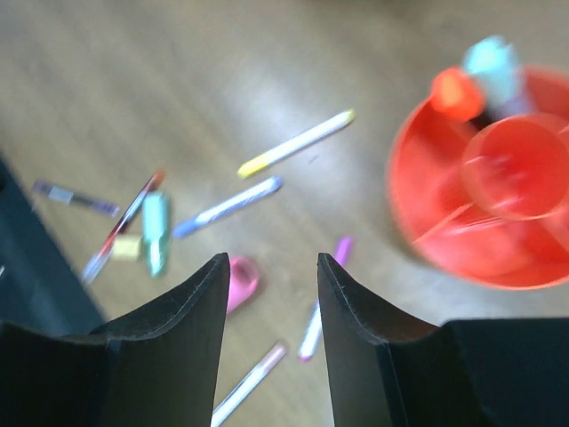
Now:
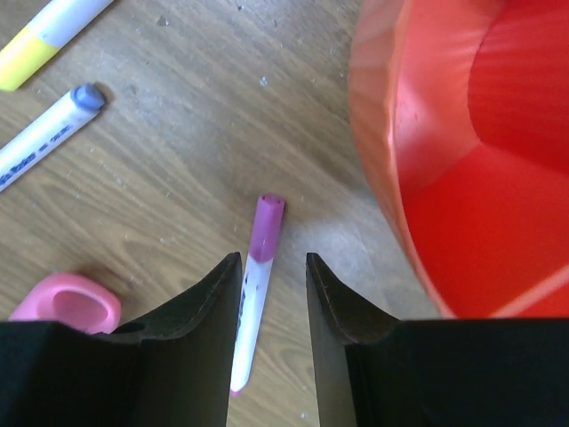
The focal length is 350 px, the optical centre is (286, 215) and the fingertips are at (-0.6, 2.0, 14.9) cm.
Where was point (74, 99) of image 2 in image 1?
[268, 182]
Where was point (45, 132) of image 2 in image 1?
[251, 194]
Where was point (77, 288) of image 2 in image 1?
[243, 264]
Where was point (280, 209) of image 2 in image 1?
[351, 243]
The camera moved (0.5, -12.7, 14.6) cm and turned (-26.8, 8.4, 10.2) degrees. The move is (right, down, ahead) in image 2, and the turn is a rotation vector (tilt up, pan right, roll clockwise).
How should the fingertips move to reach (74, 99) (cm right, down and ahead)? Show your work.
Same point in image 1: (268, 182)
Lens distortion: small
With the camera's turn undone = (268, 182) rotated by (26.8, -8.4, -10.2) degrees = (184, 3)
Shift in x = 184 - 74 = 110 px
Pixels from centre = 184 - 286 = -102 px
Depth = (focal length * move right - pixels from centre * move ahead) / shift = (350 * 0.5 - (-102) * 14.6) / 110 = (175 - (-1489.2)) / 110 = 1664.2 / 110 = 15.1 cm
Right of the camera ~ -9.3 cm
Down from the camera ~ -5.1 cm
From the fingertips = (right, down, depth) - fingertips = (-9.3, -5.1, 15.1) - (-0.6, 2.0, 14.9) = (-8.7, -7.1, 0.2) cm
If I closed now, would that point be between the fingertips? no
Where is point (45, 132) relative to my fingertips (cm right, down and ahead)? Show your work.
Same point in image 1: (251, 194)
Lens distortion: small
With the camera's turn undone = (251, 194) rotated by (26.8, -8.4, -10.2) degrees = (167, 22)
Shift in x = 167 - 45 = 122 px
Pixels from centre = 167 - 286 = -119 px
Depth = (focal length * move right - pixels from centre * move ahead) / shift = (350 * 0.5 - (-119) * 14.6) / 122 = (175 - (-1737.4)) / 122 = 1912.4 / 122 = 15.7 cm
Right of the camera ~ -11.0 cm
Down from the camera ~ -3.7 cm
From the fingertips = (right, down, depth) - fingertips = (-11.0, -3.7, 15.7) - (-0.6, 2.0, 14.9) = (-10.4, -5.7, 0.8) cm
If I closed now, would that point be between the fingertips? no
